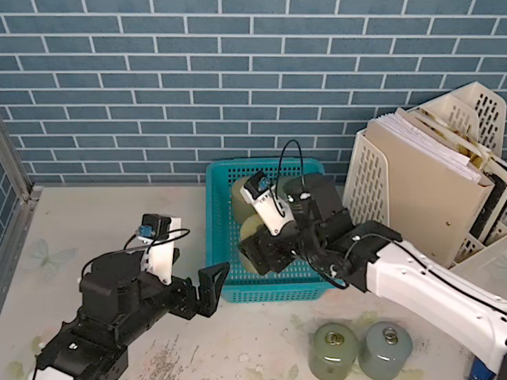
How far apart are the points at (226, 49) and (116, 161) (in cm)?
40.4
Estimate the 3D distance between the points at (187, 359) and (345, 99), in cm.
63.5
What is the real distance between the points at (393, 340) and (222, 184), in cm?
50.7
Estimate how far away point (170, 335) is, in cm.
97.3
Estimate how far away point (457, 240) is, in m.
0.916
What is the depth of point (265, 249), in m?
0.764
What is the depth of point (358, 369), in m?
0.939
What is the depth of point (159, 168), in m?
1.233
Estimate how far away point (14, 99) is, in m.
1.082
